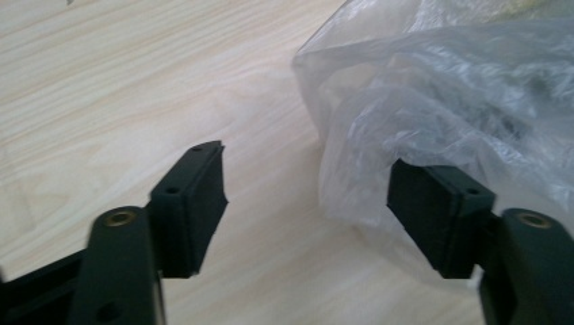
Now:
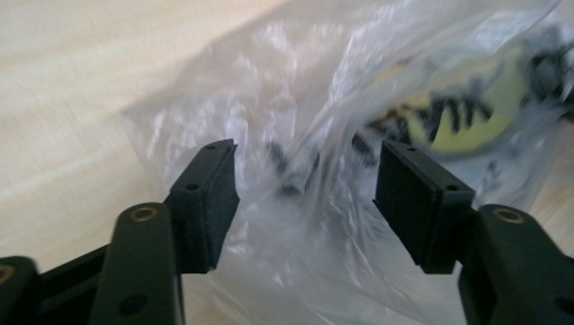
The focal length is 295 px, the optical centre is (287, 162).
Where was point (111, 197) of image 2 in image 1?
[243, 156]
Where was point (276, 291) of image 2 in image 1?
[376, 237]
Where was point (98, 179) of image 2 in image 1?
[233, 144]
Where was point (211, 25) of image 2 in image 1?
[310, 21]
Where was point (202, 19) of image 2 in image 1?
[303, 18]
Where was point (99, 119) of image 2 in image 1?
[232, 101]
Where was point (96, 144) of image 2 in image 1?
[231, 118]
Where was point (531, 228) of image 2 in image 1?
on the gripper
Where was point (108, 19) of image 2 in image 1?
[236, 28]
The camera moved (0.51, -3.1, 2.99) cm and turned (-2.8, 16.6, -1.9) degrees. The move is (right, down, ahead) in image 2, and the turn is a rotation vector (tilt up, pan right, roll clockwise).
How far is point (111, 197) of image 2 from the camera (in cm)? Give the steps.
In image 1: (243, 156)
Lens distortion: small
Without the rotation = (243, 156) rotated by (2.8, -16.6, 1.9) degrees = (149, 137)
Parallax in y = 137 - 197 = -60 px
Pixels from centre = 137 - 162 = -25 px
Depth = (focal length * move down - pixels from centre * move ahead) / parallax = (295 * (-3.1) - (-25) * 2.99) / (-60) = (-914.5 - (-74.75)) / (-60) = -839.75 / (-60) = 14.0 cm
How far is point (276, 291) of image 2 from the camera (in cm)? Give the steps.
In image 1: (376, 237)
Lens distortion: small
Without the rotation = (376, 237) rotated by (2.8, -16.6, 1.9) degrees = (285, 220)
Parallax in y = 220 - 291 = -71 px
Pixels from centre = 220 - 162 = 58 px
Depth = (focal length * move down - pixels from centre * move ahead) / parallax = (295 * (-3.1) - 58 * 2.99) / (-71) = (-914.5 - 173.42) / (-71) = -1087.92 / (-71) = 15.3 cm
